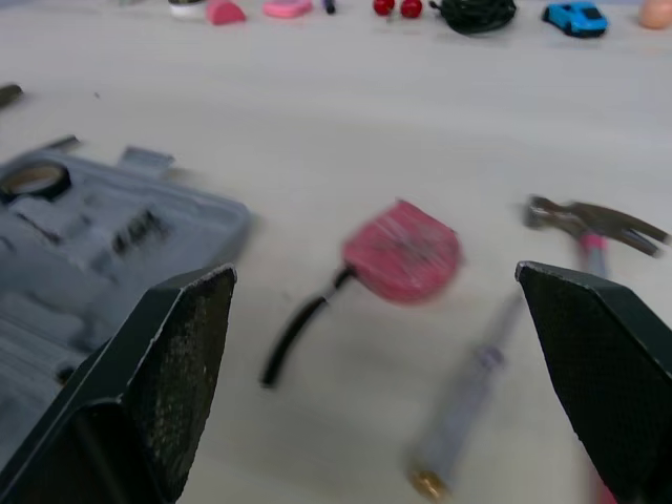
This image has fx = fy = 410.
Am I right that pixel <444, 29> is closer to the camera than pixel <567, 227>, or not?
A: Yes
B: No
-> B
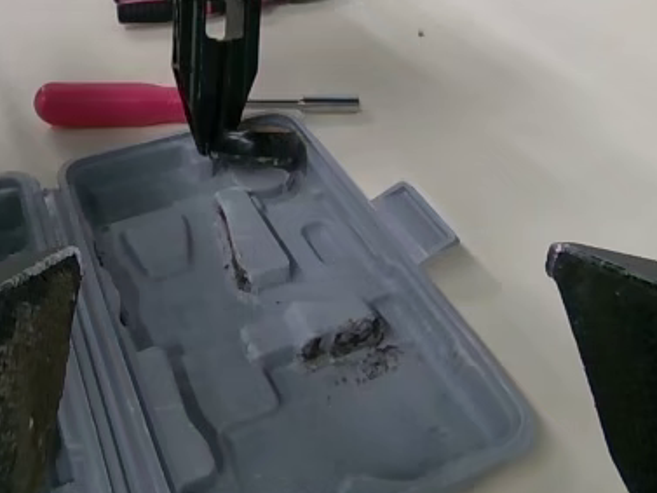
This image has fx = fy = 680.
Am I right that pixel <129, 408> is closer to the camera than pixel <507, 60>, or not?
A: Yes
B: No
-> A
